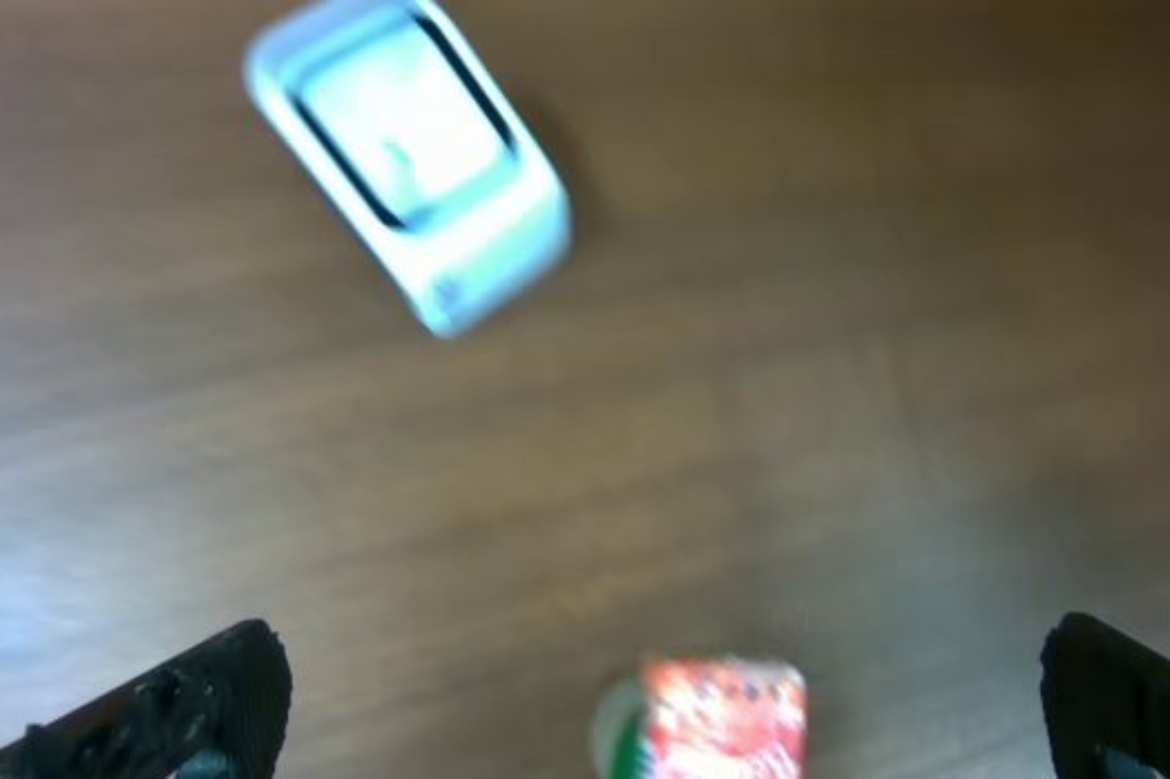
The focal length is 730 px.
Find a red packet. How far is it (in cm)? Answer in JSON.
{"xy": [722, 704], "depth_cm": 24.6}
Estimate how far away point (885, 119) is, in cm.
45.3
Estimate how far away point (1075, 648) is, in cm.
8.8
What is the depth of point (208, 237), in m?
0.355
